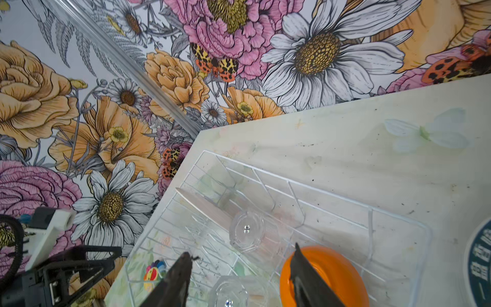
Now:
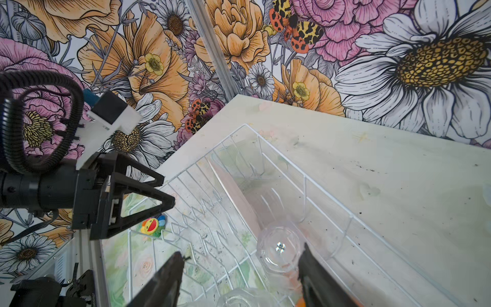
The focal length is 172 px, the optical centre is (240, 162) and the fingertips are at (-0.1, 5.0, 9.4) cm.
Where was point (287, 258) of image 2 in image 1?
[253, 235]
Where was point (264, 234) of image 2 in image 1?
[232, 226]
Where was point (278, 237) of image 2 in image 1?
[243, 222]
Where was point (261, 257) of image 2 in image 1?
[234, 243]
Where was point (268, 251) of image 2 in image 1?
[239, 236]
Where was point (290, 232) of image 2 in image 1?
[252, 214]
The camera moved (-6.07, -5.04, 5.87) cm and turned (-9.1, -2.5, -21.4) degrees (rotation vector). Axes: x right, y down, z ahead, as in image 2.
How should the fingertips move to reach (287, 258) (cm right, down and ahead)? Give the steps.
Match in image 1: (253, 235)
Lens distortion: small
Corrected for the turn = (253, 235) rotated by (9.1, 2.5, 21.4) degrees = (238, 206)
Disparity in y = 206 − 258 = -52 px
Pixels from centre = 206 − 162 = 44 px
Depth = (focal length × move down − pixels from centre × move ahead) / disparity = (172 × (-5.04) − 44 × 5.87) / (-52) = (-866.88 − 258.28) / (-52) = -1125.16 / (-52) = 21.6 cm
Right of the camera ≈ 5.8 cm
Down from the camera ≈ 11.3 cm
Offset = (right, down, depth) − fingertips = (5.8, 11.3, 21.6) − (-0.1, 5.0, 9.4) = (5.9, 6.3, 12.2) cm
If I closed now, would that point be between the fingertips? no
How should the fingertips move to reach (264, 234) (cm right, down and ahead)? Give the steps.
Match in image 1: (232, 226)
Lens distortion: small
Corrected for the turn = (232, 226) rotated by (9.1, 2.5, 21.4) degrees = (223, 191)
Disparity in y = 191 − 234 = -43 px
Pixels from centre = 191 − 162 = 29 px
Depth = (focal length × move down − pixels from centre × move ahead) / disparity = (172 × (-5.04) − 29 × 5.87) / (-43) = (-866.88 − 170.23) / (-43) = -1037.11 / (-43) = 24.1 cm
Right of the camera ≈ 3.3 cm
Down from the camera ≈ 9.4 cm
Offset = (right, down, depth) − fingertips = (3.3, 9.4, 24.1) − (-0.1, 5.0, 9.4) = (3.4, 4.4, 14.7) cm
If I closed now, would that point be between the fingertips? no
